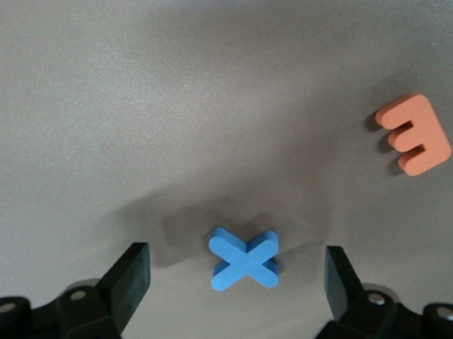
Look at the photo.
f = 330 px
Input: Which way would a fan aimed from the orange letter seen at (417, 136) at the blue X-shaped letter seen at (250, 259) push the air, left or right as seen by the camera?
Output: Left
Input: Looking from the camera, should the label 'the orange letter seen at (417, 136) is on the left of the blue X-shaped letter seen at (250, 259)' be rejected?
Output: Yes
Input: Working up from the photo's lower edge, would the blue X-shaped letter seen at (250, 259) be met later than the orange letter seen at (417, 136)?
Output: No
